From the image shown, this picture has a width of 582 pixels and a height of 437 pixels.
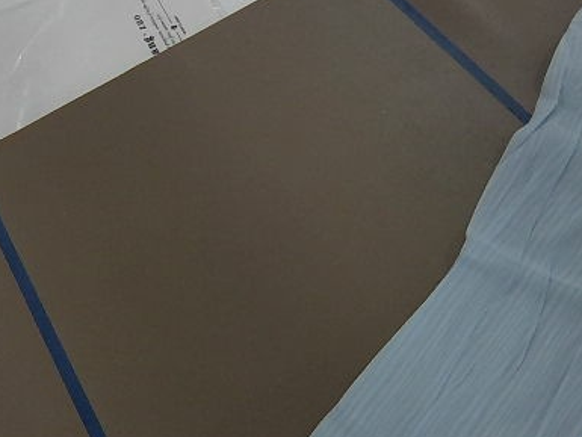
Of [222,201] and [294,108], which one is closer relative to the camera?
[222,201]

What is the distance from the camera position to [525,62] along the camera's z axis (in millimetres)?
596

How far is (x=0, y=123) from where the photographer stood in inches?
29.24

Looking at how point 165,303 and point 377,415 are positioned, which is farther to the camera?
point 165,303

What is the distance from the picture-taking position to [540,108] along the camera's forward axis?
56.8cm

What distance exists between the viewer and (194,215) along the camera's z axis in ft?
1.815

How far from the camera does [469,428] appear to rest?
45.6 centimetres

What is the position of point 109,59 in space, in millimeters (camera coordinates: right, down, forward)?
(-201, -176, 775)

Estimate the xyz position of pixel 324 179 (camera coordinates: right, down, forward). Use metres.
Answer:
(0.026, -0.031, 0.559)

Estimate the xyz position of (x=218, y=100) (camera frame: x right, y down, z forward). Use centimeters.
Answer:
(-6.3, -10.2, 60.8)

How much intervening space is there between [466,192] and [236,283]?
187 millimetres

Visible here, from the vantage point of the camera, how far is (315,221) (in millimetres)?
541

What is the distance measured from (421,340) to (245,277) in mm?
135

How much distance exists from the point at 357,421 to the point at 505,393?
0.322ft

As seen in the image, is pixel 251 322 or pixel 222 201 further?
pixel 222 201

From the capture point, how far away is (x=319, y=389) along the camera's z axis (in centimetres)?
47.7

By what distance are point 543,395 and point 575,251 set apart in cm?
10.9

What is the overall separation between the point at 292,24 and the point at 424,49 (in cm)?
12.0

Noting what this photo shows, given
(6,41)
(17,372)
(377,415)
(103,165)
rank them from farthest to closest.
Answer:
(6,41), (103,165), (17,372), (377,415)

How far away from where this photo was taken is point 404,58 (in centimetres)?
61.1

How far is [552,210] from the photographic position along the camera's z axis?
20.69 inches

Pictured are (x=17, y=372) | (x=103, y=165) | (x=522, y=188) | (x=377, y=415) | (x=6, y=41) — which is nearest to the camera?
(x=377, y=415)

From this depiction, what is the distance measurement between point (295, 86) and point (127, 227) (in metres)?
0.187
